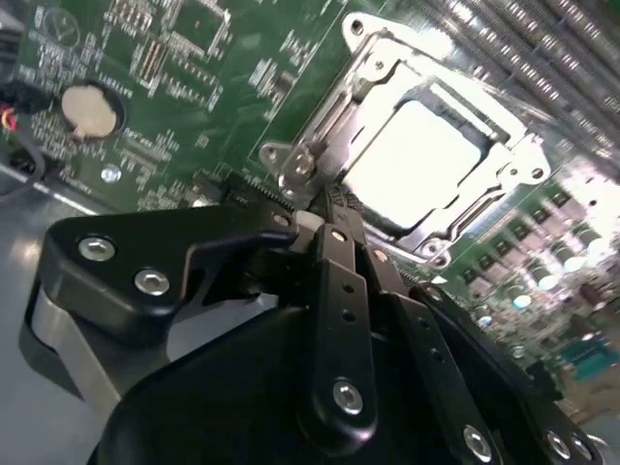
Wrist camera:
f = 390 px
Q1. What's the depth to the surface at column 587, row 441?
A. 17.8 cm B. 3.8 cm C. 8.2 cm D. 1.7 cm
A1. C

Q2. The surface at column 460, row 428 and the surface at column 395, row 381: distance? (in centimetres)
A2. 1.7 cm

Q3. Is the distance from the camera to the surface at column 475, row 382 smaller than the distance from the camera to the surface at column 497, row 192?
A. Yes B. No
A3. A

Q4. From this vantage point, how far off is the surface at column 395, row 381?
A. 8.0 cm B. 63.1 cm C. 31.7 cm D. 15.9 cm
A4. A

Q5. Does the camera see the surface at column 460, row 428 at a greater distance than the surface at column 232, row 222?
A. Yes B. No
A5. B

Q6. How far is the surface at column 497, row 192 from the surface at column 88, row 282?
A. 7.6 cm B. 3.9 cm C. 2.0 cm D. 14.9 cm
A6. D

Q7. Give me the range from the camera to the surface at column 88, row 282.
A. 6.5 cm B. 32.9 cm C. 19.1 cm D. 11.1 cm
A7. A

